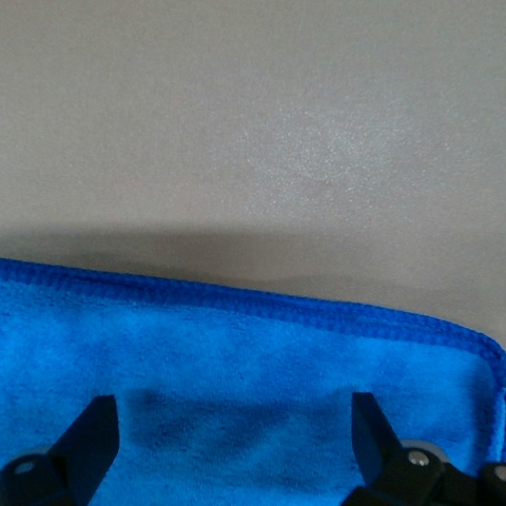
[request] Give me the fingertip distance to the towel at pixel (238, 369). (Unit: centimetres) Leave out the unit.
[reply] 2.3
